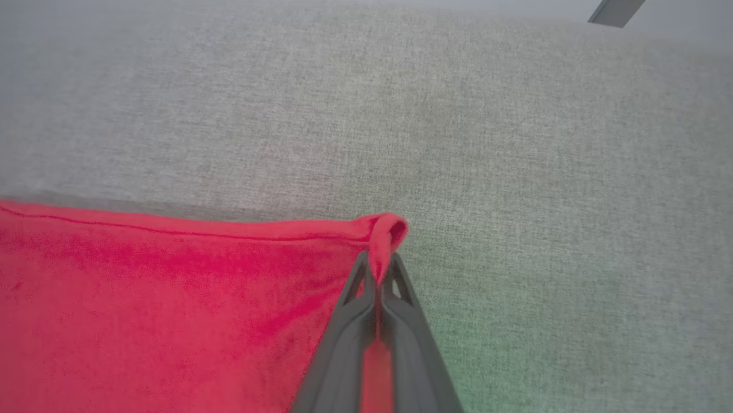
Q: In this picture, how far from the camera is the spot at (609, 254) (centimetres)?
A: about 14.0cm
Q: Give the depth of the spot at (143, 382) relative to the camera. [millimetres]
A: about 113mm
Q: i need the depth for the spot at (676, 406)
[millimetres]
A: about 120mm
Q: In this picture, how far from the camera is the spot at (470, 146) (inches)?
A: about 6.2in
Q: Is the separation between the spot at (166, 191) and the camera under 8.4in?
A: yes
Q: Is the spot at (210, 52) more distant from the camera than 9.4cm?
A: yes
